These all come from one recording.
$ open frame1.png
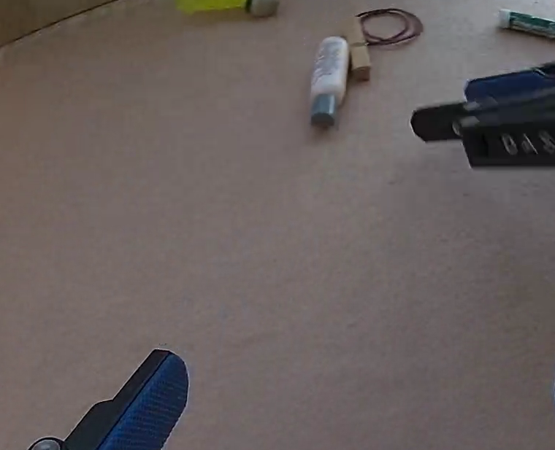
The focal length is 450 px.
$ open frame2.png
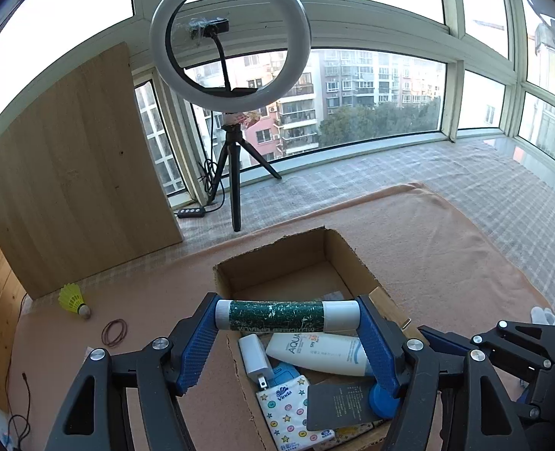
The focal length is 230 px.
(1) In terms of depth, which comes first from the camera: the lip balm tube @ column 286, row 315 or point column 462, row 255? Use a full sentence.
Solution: Comparing how far the lip balm tube @ column 286, row 315 and point column 462, row 255 are from the camera, the nearer is the lip balm tube @ column 286, row 315.
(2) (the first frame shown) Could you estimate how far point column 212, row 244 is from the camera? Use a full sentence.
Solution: Along the camera's viewing axis, point column 212, row 244 is 8.9 inches out.
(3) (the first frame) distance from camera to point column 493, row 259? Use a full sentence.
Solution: In camera coordinates, point column 493, row 259 has a depth of 7.8 inches.
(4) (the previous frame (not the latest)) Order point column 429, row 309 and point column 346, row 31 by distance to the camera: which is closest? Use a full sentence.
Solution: Checking point column 429, row 309 against point column 346, row 31, the one with less depth is point column 429, row 309.
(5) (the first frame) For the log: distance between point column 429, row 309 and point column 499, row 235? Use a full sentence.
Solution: The real-world distance between point column 429, row 309 and point column 499, row 235 is approximately 2.1 inches.
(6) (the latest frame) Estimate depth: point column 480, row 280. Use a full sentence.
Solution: The z-distance from the camera to point column 480, row 280 is 10.4 inches.
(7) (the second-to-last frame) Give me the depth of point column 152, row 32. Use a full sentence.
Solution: The range from the camera to point column 152, row 32 is 13.9 inches.
